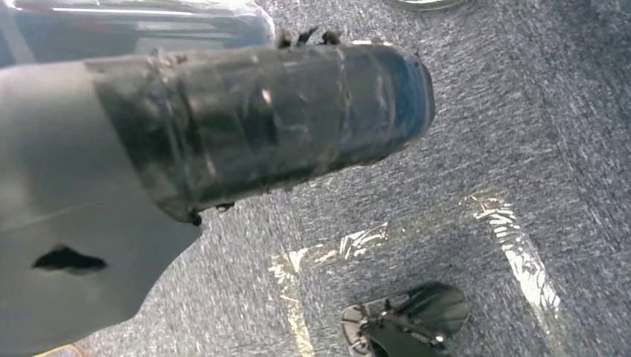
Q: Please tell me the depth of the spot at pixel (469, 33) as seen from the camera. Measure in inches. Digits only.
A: 6.2
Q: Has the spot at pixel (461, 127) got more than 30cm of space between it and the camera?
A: No.
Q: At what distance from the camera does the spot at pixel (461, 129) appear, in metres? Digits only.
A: 0.159
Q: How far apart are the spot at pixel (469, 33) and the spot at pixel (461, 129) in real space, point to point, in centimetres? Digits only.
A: 4.7
